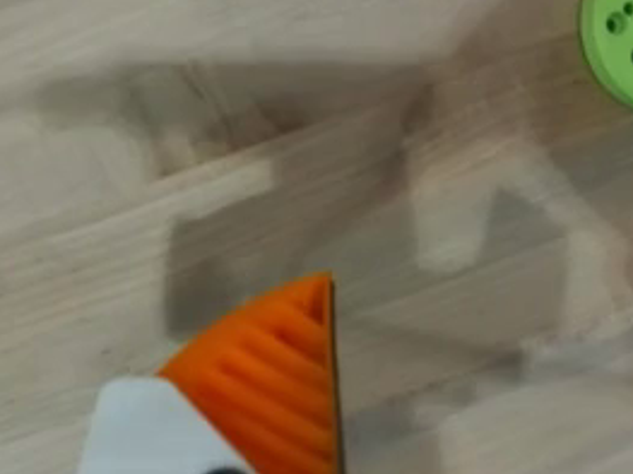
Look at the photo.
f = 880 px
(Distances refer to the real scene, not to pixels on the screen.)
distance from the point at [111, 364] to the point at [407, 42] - 20.3 cm
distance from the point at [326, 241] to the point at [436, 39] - 10.7 cm
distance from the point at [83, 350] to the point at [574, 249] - 24.0 cm
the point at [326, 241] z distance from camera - 41.5 cm
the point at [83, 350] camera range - 40.5 cm
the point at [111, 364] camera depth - 40.7 cm
